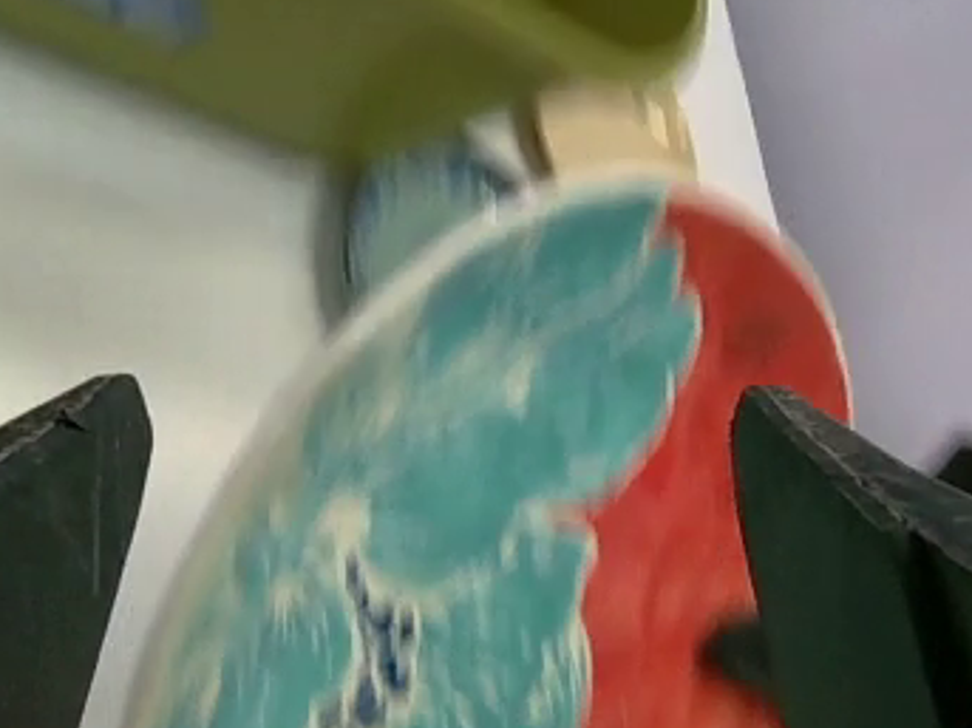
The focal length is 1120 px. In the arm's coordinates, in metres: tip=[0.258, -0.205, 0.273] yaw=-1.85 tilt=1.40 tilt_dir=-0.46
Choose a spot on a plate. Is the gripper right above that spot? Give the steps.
Plate: at (429, 726)
Going straight down, the gripper lands at: (284, 454)
Gap right in the picture ≈ 0.063 m
Gap up in the picture ≈ -0.035 m
Picture right, in the arm's axes = (cos(yaw), sin(yaw)) = (cos(-1.85), sin(-1.85)) = (-0.276, -0.961)
Picture up, in the arm's axes = (-sin(yaw), cos(yaw)) = (0.961, -0.276)
Move = gap right × picture right + gap up × picture up = 0.063 × (-0.276, -0.961) + (-0.035) × (0.961, -0.276) = (-0.051, -0.051) m
Goal = tip + move = (0.258, -0.205) + (-0.051, -0.051) = (0.207, -0.256) m
Length of the move = √((-0.051)² + (-0.051)²) = 0.072 m
Lined up (within 0.02 m)? 0.072 ≥ 0.02, so no
